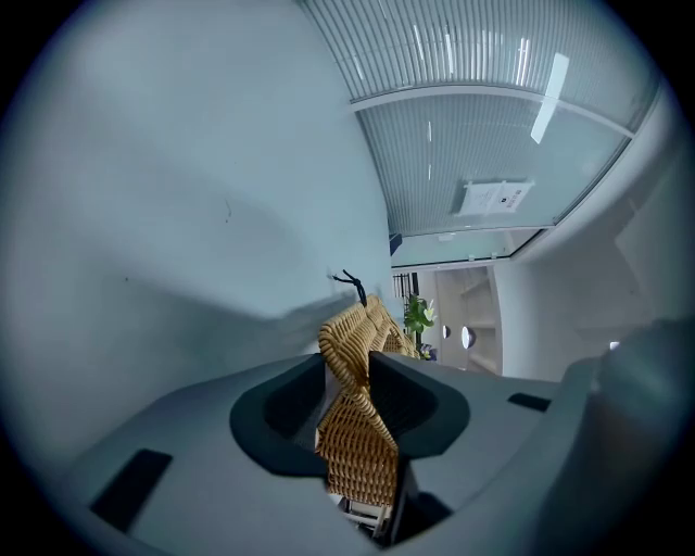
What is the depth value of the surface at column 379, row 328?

155 millimetres

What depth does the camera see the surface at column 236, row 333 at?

72 millimetres

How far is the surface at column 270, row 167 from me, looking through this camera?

102 millimetres

